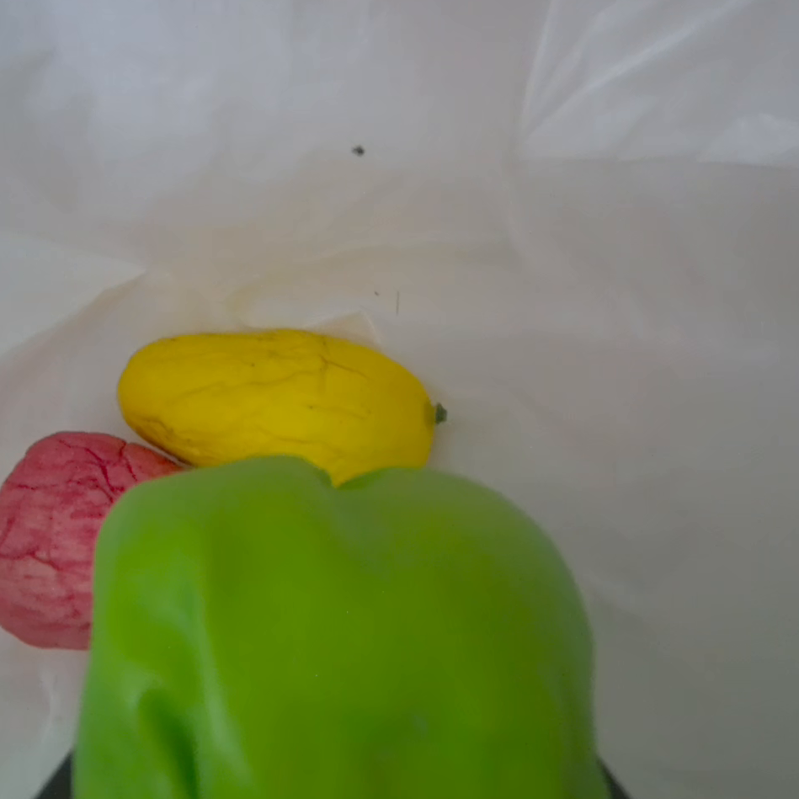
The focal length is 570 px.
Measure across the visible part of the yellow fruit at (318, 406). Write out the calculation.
Physical size ≈ 11.0 cm
Opposite edges: (120, 382), (439, 421)
Apparent size = √((439 − 120)² + (421 − 382)²) = 321 px
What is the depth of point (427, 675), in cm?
6.1
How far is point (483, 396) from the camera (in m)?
0.202
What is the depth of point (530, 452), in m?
0.188
